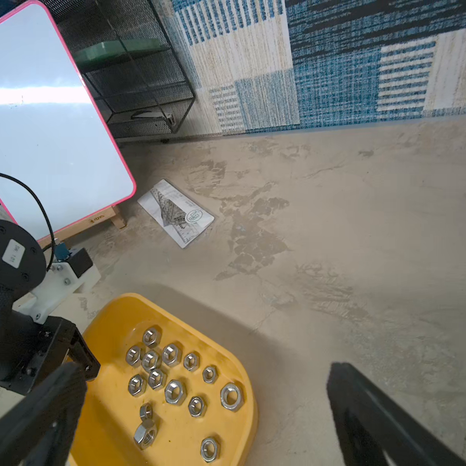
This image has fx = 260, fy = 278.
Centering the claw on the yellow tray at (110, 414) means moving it 13 cm left and 27 cm down.
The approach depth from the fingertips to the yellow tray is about 14 cm.
